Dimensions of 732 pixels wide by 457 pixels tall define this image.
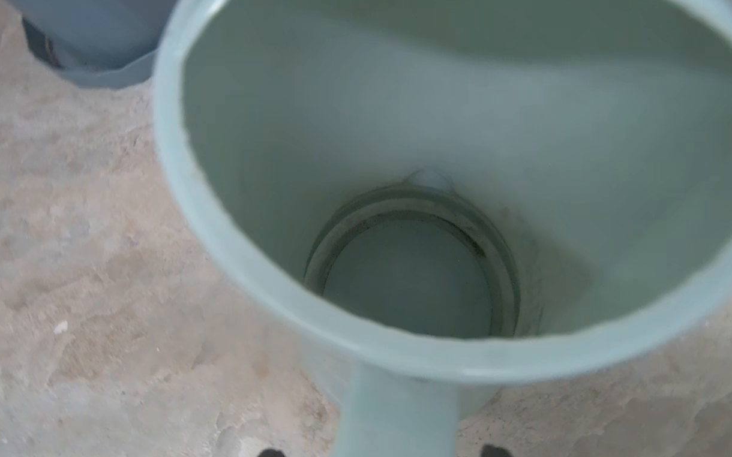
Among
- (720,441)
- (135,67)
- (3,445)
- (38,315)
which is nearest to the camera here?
(720,441)

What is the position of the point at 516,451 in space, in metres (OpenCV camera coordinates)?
(0.090, 0.124, 0.234)

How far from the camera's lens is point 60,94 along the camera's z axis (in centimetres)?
34.9

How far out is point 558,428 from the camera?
0.238 m

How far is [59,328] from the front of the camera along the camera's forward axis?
0.279 meters

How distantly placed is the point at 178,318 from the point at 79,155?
6.13 inches

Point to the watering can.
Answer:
[444,135]

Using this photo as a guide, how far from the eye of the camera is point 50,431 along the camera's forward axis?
256mm

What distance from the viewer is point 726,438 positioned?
0.758 feet

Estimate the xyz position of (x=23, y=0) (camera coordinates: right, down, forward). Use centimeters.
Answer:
(-21.3, -13.2, 26.3)

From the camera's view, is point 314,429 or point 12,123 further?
point 12,123

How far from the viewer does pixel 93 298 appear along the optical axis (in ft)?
0.933

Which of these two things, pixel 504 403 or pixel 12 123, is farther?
pixel 12 123

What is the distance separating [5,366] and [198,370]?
0.129 metres

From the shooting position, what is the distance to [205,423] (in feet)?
0.825

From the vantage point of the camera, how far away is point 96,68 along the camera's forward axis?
0.333 m

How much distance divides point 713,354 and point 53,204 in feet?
1.543

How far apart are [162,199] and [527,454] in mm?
296
